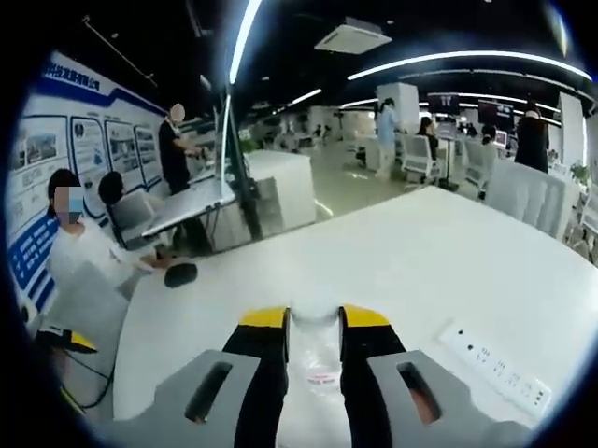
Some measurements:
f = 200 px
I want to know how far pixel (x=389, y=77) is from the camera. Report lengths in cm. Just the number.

394

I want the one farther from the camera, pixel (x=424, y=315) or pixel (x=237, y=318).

pixel (x=237, y=318)

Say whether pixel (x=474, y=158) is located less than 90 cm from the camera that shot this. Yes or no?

No.

